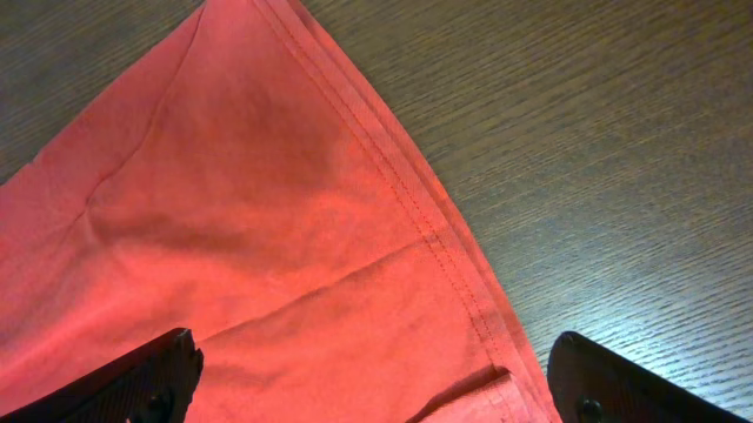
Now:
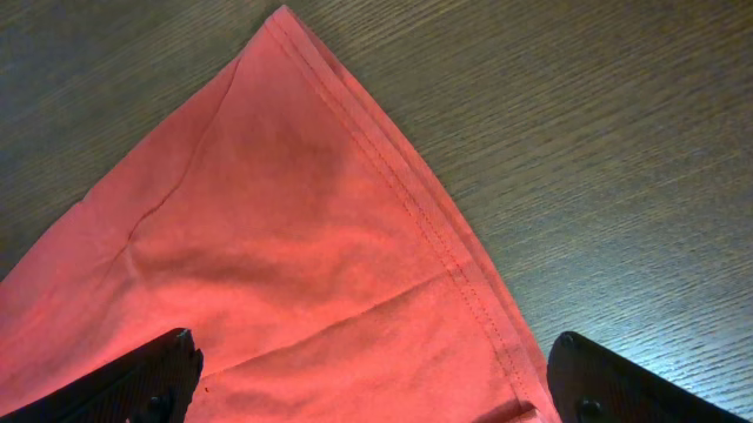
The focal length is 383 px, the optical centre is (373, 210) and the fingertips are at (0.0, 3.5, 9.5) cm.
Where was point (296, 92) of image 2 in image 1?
[263, 47]
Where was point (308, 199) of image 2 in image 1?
[279, 162]
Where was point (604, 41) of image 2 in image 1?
out of view
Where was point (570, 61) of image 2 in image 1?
[543, 17]
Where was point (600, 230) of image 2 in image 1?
[573, 193]
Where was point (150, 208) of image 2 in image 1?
[108, 171]
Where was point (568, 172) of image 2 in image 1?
[541, 133]
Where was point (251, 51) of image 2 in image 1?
[212, 5]
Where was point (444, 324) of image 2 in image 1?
[420, 291]
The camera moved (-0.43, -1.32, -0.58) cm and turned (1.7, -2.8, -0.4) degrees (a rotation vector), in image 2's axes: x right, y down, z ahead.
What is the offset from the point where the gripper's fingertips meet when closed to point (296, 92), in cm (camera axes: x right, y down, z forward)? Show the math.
In image 1: (263, 47)
Lens distortion: small
With the camera's turn undone = (263, 47) rotated by (-1.7, 2.8, 0.4) degrees = (285, 62)
Shift in y = 62 - 92 = -30 px
Pixels from centre = 62 - 210 = -148 px
Depth = (focal length * move down - pixels from centre * move ahead) / shift = (383 * (-1.32) - (-148) * (-0.58)) / (-30) = (-505.56 - 85.84) / (-30) = -591.4 / (-30) = 19.7 cm
Right of the camera = (x - centre x) * depth / focal length = (296 - 373) * 19.7 / 383 = -4.0 cm
Down from the camera = (y - centre y) * depth / focal length = (92 - 210) * 19.7 / 383 = -6.1 cm
From the fingertips = (right, down, depth) - fingertips = (-4.0, -6.1, 19.7) - (0.0, 3.5, 9.5) = (-4.0, -9.6, 10.2) cm
Would the fingertips close on that exact spot? no
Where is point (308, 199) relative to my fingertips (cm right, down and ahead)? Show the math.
In image 1: (279, 162)
Lens distortion: small
With the camera's turn undone = (279, 162) rotated by (-1.7, 2.8, 0.4) degrees = (299, 173)
Shift in y = 173 - 199 = -26 px
Pixels from centre = 173 - 210 = -37 px
Depth = (focal length * move down - pixels from centre * move ahead) / shift = (383 * (-1.32) - (-37) * (-0.58)) / (-26) = (-505.56 - 21.46) / (-26) = -527.02 / (-26) = 20.3 cm
Right of the camera = (x - centre x) * depth / focal length = (308 - 373) * 20.3 / 383 = -3.4 cm
Down from the camera = (y - centre y) * depth / focal length = (199 - 210) * 20.3 / 383 = -0.6 cm
From the fingertips = (right, down, depth) - fingertips = (-3.4, -0.6, 20.3) - (0.0, 3.5, 9.5) = (-3.4, -4.1, 10.8) cm
Would the fingertips close on that exact spot? no
